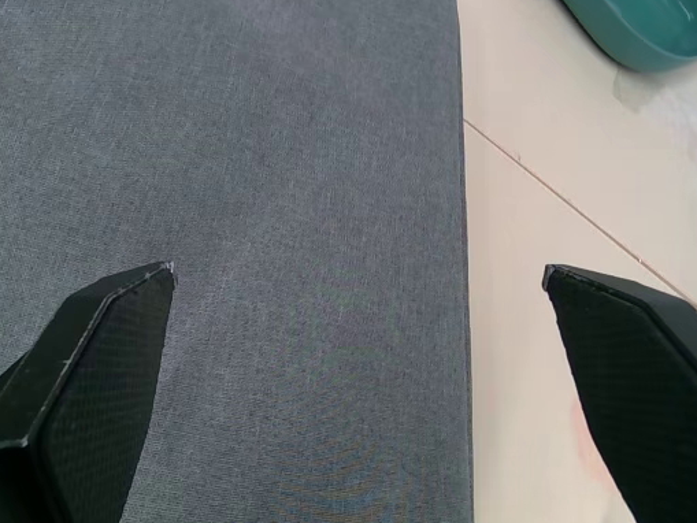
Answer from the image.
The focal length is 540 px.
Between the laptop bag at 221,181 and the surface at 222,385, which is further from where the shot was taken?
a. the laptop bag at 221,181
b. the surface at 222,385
a. the laptop bag at 221,181
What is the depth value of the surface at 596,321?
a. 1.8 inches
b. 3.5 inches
b. 3.5 inches
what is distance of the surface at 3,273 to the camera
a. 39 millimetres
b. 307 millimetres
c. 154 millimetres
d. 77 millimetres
c. 154 millimetres
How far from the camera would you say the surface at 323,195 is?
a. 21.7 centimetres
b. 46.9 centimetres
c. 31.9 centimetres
a. 21.7 centimetres
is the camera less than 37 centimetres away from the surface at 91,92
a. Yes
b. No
a. Yes
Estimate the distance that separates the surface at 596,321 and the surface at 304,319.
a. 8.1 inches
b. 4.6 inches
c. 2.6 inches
b. 4.6 inches
